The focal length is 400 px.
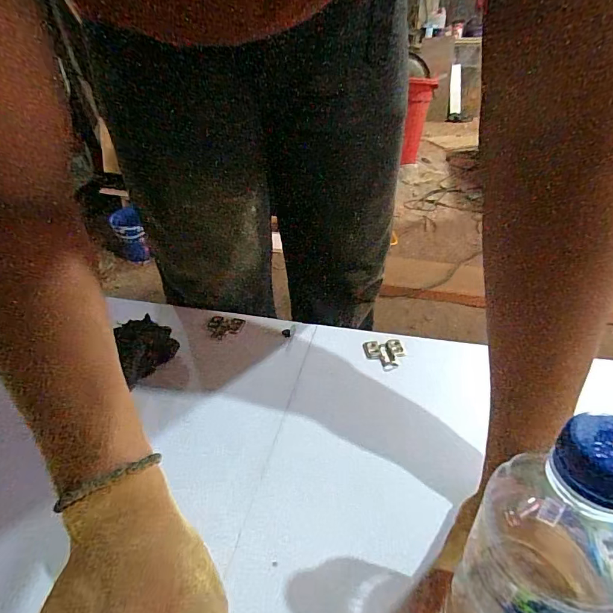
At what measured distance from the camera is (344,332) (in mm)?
565

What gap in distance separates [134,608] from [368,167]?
1.756 ft

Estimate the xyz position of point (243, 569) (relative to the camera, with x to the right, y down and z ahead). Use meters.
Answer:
(-0.050, 0.208, 0.319)

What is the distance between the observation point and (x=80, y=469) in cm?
25.9

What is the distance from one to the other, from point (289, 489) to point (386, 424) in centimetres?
13.0

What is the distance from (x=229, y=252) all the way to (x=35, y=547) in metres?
0.395

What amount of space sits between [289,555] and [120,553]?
0.482 ft

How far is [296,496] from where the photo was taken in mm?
378

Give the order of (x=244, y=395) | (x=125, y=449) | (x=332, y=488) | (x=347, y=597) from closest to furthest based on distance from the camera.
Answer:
(x=125, y=449) → (x=347, y=597) → (x=332, y=488) → (x=244, y=395)

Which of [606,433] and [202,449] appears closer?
[606,433]

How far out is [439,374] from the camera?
539mm

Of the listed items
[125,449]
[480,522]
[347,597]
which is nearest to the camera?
[480,522]

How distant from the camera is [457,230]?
2237 millimetres

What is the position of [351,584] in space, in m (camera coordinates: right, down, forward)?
(0.035, 0.217, 0.315)

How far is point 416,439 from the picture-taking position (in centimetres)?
42.6

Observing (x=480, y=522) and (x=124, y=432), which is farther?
(x=124, y=432)

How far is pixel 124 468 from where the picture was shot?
0.263 metres

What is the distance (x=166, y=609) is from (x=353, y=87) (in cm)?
55.3

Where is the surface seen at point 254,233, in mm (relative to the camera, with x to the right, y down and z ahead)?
(-76, -107, 593)

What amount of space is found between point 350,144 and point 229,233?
0.685 ft

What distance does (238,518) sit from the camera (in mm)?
352

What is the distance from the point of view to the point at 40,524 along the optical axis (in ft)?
1.139

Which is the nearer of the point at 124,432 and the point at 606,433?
the point at 606,433
